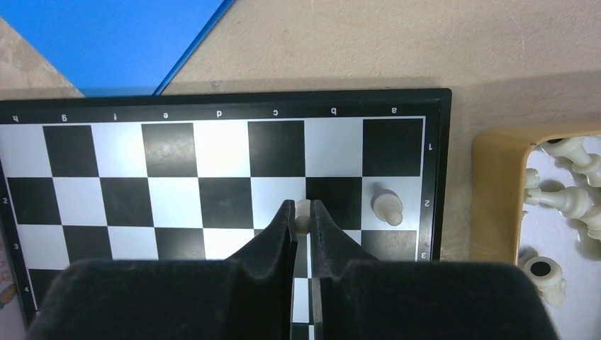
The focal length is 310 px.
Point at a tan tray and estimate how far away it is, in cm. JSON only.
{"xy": [504, 145], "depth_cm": 14.5}
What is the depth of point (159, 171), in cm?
18.1
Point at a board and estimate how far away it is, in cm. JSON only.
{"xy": [155, 178], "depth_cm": 18.2}
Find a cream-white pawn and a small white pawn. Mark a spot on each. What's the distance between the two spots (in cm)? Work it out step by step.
Cream-white pawn: at (387, 203), depth ≈ 16.6 cm
Small white pawn: at (541, 268), depth ≈ 17.9 cm
Gap across the image ≈ 10.3 cm
Depth gap = 17.9 − 16.6 = 1.3 cm
Total distance = √(gap across the image² + depth gap²) = √(10.3² + 1.3²) = 10.4 cm
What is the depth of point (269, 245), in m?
0.090
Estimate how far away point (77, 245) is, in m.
0.197
